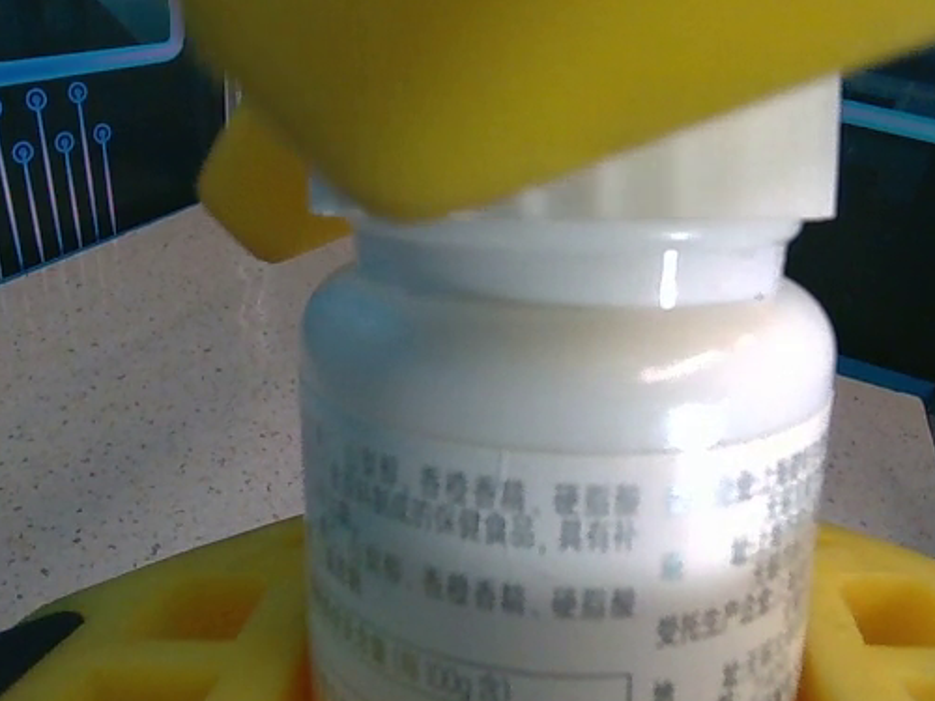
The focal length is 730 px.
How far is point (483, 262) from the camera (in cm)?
4.8
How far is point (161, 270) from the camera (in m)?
0.610
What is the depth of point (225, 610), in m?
0.068
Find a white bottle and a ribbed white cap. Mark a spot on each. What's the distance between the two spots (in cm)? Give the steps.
White bottle: at (567, 387), depth ≈ 4.6 cm
Ribbed white cap: at (758, 163), depth ≈ 5.0 cm
Difference in the image plane ≈ 2.0 cm
Depth difference = 5.0 − 4.6 = 0.4 cm
Distance = √(difference in the image plane² + depth difference²) = √(2.0² + 0.4²) = 2.0 cm
